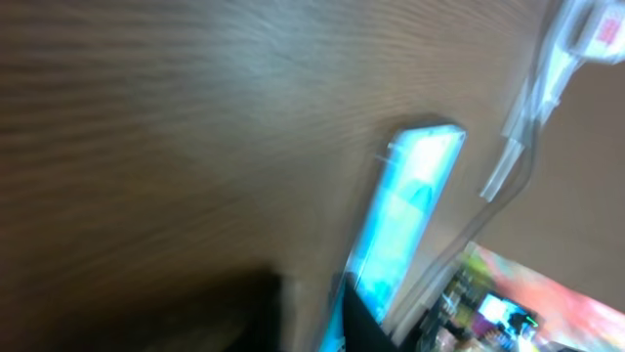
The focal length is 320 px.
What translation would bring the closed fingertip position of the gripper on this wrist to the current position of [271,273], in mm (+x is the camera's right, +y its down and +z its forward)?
(-11, -5, 0)

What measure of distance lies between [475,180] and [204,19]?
13.85 inches

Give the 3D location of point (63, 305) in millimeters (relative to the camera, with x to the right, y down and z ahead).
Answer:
(-40, 20, 50)

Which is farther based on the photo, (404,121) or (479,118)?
(479,118)

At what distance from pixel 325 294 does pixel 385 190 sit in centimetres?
5.2

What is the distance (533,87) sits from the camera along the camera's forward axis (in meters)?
0.34

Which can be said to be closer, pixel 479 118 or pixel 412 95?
pixel 412 95

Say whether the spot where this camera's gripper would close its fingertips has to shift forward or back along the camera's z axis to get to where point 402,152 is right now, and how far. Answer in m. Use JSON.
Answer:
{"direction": "forward", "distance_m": 0.040}

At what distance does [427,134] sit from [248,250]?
0.345ft

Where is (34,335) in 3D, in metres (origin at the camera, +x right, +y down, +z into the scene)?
(-0.043, 0.025, 0.048)

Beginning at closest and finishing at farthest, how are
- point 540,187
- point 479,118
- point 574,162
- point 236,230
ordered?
1. point 236,230
2. point 479,118
3. point 574,162
4. point 540,187

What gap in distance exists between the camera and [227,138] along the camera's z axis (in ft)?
0.20

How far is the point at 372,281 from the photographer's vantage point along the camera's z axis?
0.16 metres

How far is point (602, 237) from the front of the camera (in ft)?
2.25

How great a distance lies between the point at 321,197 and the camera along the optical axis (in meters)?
0.10

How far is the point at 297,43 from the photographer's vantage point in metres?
0.06

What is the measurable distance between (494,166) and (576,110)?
15.74 inches

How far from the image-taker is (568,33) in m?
0.30

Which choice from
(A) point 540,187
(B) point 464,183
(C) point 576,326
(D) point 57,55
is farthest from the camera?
(C) point 576,326

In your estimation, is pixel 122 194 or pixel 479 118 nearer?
pixel 122 194

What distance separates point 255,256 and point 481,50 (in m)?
0.15

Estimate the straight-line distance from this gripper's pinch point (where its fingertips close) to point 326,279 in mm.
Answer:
37

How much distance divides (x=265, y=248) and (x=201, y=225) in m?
0.03

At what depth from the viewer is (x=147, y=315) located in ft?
0.21

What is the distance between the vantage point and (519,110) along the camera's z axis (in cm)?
35.2

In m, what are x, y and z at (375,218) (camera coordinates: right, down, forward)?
(0.027, 0.018, 0.136)

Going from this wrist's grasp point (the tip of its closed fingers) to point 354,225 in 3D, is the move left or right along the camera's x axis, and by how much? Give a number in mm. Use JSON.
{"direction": "right", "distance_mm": 18}
